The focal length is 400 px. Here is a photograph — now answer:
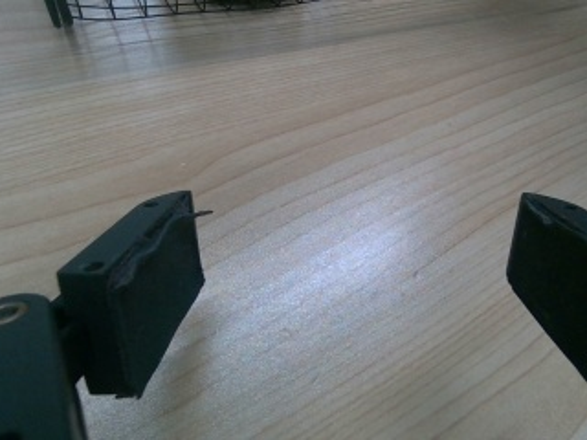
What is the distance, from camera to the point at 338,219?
0.480 ft

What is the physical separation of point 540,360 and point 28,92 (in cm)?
20.9

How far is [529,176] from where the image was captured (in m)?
0.171

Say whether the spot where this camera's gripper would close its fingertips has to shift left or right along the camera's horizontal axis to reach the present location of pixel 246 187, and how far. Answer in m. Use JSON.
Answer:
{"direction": "left", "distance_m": 0.037}

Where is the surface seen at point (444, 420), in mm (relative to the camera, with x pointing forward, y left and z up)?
(112, -44, -59)

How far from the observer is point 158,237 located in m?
0.084

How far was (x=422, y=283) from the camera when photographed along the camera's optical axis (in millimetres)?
136

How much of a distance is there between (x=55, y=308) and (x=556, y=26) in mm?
321

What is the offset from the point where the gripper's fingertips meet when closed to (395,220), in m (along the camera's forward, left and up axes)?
(0.039, -0.019, 0.002)

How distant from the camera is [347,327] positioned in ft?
0.409

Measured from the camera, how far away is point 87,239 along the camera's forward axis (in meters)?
0.131

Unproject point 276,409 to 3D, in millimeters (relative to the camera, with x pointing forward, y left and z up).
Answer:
(110, 5, -52)

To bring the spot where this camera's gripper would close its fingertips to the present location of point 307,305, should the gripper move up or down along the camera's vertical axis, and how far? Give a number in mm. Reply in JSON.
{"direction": "down", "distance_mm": 25}

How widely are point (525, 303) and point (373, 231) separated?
0.063 m

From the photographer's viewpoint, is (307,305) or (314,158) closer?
(307,305)

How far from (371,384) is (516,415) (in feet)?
0.151

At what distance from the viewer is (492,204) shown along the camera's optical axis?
0.523ft

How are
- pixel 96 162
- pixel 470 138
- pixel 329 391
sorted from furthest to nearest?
pixel 470 138
pixel 96 162
pixel 329 391

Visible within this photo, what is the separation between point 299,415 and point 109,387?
0.055 m

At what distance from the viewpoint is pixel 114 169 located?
0.147 meters

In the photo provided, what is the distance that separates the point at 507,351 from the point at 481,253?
37 mm

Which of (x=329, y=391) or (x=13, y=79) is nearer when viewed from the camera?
(x=329, y=391)

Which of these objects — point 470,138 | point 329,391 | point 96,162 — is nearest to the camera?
point 329,391

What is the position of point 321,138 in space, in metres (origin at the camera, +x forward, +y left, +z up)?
(0.167, -0.012, 0.034)

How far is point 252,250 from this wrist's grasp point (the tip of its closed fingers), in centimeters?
4.3

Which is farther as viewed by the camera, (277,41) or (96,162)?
(277,41)

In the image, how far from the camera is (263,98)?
0.577 feet
